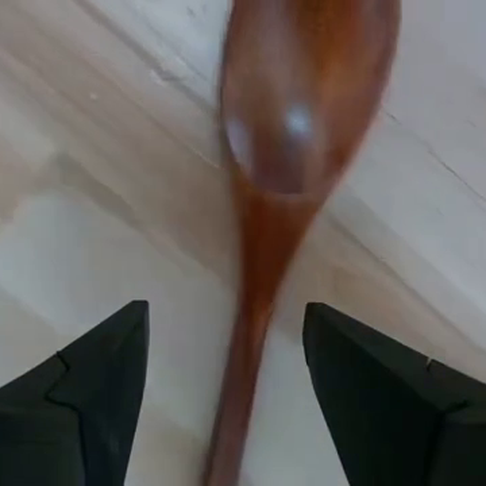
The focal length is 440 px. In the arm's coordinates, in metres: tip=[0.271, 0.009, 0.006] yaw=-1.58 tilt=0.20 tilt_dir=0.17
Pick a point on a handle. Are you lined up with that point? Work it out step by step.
Handle: pixel (238, 371)
Spot straight below the gripper: (225, 296)
Error right in the image ≈ 0.004 m
Error up in the image ≈ -0.023 m
Image right, in the arm's axes = (cos(yaw), sin(yaw)) = (cos(-1.58), sin(-1.58)) = (-0.009, -1.000)
Image up, in the arm's axes = (-sin(yaw), cos(yaw)) = (1.000, -0.009)
Move = error right × image right + error up × image up = 0.004 × (-0.009, -1.000) + (-0.023) × (1.000, -0.009) = (-0.023, -0.004) m
Target = tip + move = (0.271, 0.009) + (-0.023, -0.004) = (0.248, 0.005) m
Length of the move = √((-0.023)² + (-0.004)²) = 0.023 m
Lined up (within 0.02 m)? 0.023 ≥ 0.02, so no
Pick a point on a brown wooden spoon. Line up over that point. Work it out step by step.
Brown wooden spoon: pixel (301, 95)
Spot straight below the gripper: (225, 296)
Error right in the image ≈ 0.018 m
Error up in the image ≈ 0.056 m
Image right, in the arm's axes = (cos(yaw), sin(yaw)) = (cos(-1.58), sin(-1.58)) = (-0.009, -1.000)
Image up, in the arm's axes = (-sin(yaw), cos(yaw)) = (1.000, -0.009)
Move = error right × image right + error up × image up = 0.018 × (-0.009, -1.000) + 0.056 × (1.000, -0.009) = (0.056, -0.019) m
Target = tip + move = (0.271, 0.009) + (0.056, -0.019) = (0.327, -0.010) m
Length of the move = √(0.056² + (-0.019)²) = 0.059 m
Lined up already (within 0.02 m)? 0.059 ≥ 0.02, so no
